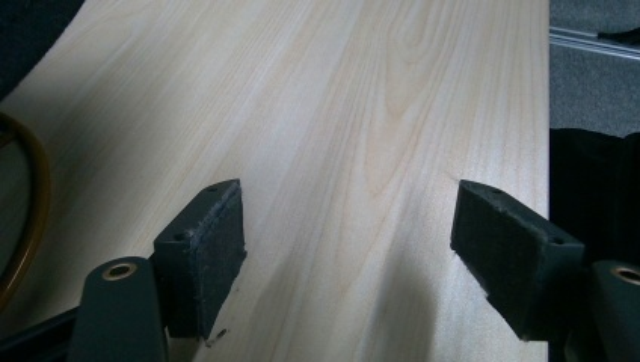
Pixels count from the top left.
(1) What's the z-distance of the spot at [471, 216] from the camera?
Solution: around 9.0 cm
(2) What's the z-distance of the spot at [323, 332] from the camera?
Solution: around 11.3 cm
(3) What's the z-distance of the spot at [616, 172] from the camera?
Solution: around 22.3 cm
